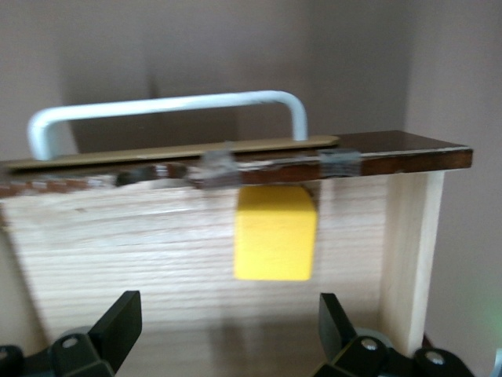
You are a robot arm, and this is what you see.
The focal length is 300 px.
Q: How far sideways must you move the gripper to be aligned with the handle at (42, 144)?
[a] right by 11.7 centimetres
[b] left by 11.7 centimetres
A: b
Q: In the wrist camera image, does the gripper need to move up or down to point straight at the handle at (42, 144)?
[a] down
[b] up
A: b
